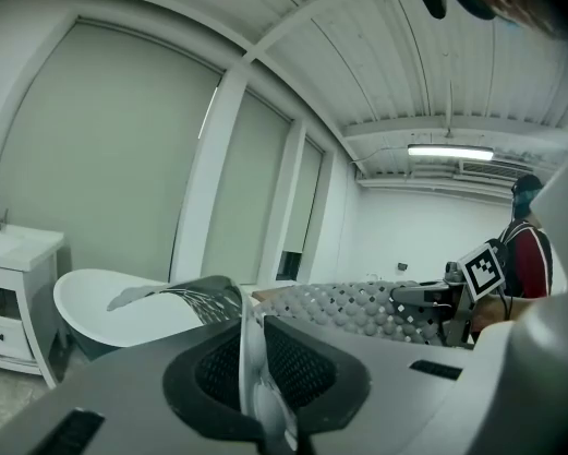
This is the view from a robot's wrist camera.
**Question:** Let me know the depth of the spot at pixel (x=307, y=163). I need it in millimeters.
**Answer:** Maybe 2356 millimeters.

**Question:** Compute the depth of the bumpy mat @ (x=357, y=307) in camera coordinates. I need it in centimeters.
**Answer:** 30.2 centimeters or so.

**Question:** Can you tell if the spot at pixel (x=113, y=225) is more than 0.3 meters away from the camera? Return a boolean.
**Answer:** True

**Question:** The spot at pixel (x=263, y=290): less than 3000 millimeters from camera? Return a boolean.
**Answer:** True

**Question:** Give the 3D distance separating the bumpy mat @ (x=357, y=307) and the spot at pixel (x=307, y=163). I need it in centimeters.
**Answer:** Roughly 233.9 centimeters in a straight line.

